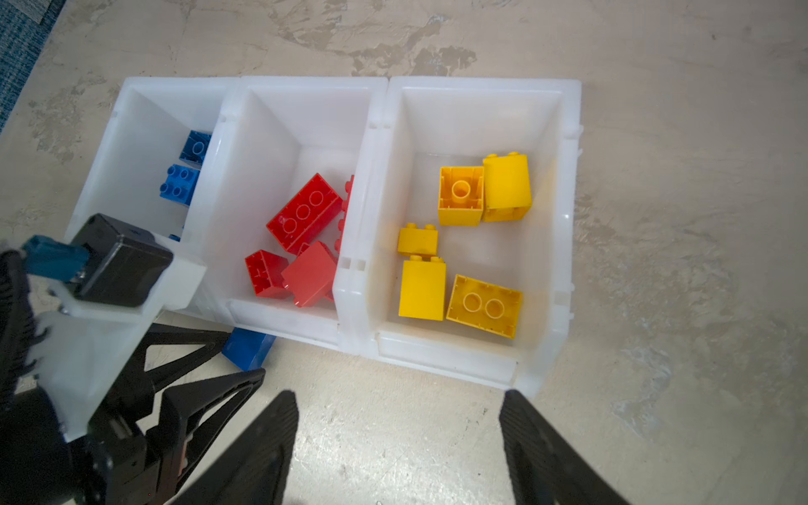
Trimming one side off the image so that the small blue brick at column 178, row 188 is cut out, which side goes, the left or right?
left

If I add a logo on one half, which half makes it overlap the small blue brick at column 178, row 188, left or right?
left

